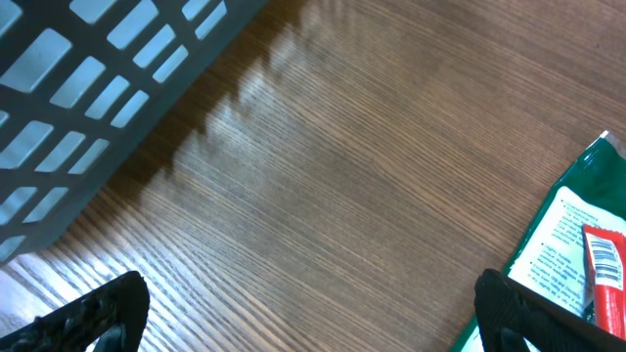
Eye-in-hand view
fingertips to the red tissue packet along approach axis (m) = 0.086
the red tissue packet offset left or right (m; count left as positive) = -0.182
